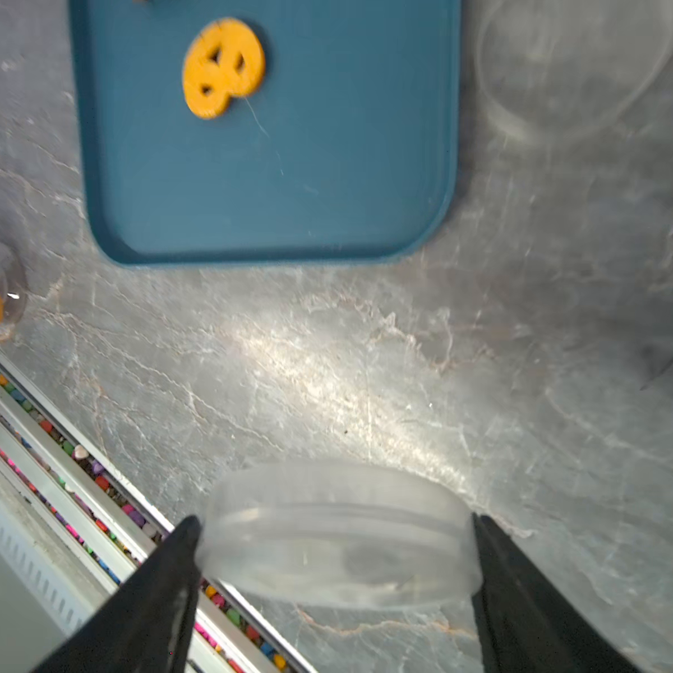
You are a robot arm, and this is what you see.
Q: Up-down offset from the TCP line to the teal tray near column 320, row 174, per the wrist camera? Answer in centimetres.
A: The end-effector-frame vertical offset from the gripper line to the teal tray near column 320, row 174 comes out to 7 centimetres up.
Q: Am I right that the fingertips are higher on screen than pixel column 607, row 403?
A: No.
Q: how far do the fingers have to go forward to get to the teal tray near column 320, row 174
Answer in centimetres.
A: The forward offset of the teal tray near column 320, row 174 from the gripper's fingertips along the tool axis is 14 centimetres.
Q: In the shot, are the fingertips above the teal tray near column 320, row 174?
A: No.
